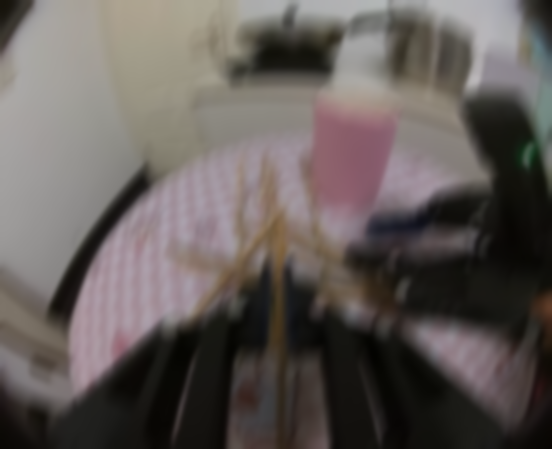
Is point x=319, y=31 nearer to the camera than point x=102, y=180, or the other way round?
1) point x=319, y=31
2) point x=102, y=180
1
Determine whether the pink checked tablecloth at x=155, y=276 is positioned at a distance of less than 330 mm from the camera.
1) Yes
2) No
1
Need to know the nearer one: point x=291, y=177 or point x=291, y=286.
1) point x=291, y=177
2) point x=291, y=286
2
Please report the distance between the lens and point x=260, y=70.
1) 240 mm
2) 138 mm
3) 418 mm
3
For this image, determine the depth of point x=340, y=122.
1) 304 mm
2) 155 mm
2
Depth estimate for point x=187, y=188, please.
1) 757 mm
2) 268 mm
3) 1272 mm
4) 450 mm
2
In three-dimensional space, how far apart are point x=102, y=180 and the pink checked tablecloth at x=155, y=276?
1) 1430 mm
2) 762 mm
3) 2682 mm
1
